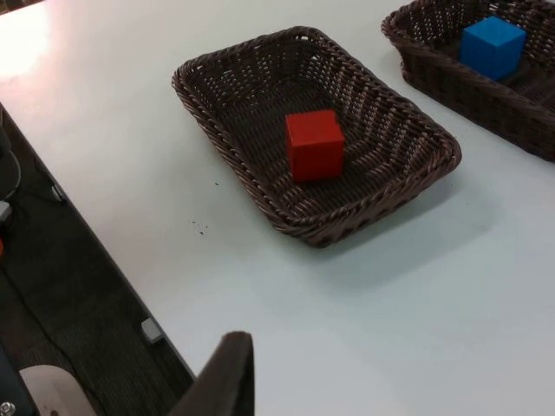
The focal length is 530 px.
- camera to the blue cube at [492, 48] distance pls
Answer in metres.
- The camera is 0.587 metres from the blue cube at [492, 48].
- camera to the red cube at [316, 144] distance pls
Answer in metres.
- The camera is 0.498 metres from the red cube at [316, 144].
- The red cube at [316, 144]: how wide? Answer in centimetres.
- Close to 5.4 centimetres.
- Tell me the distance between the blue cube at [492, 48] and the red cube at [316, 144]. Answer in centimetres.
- Looks like 24.9 centimetres.
